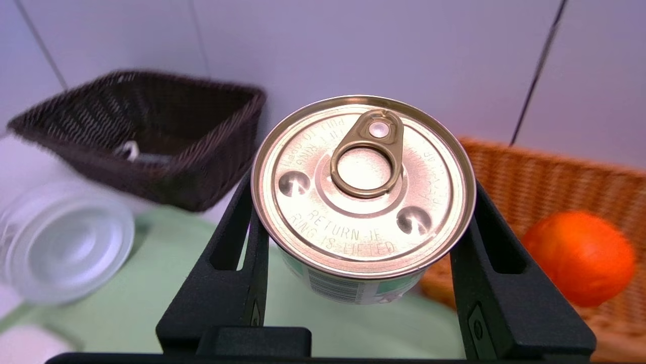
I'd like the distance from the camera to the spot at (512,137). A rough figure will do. 345 mm.
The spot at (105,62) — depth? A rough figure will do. 557 mm.
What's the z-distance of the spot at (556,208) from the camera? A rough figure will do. 339 mm.
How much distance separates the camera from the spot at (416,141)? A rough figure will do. 115 mm.
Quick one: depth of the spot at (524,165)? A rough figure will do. 333 mm.
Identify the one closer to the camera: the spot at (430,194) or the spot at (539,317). The spot at (539,317).
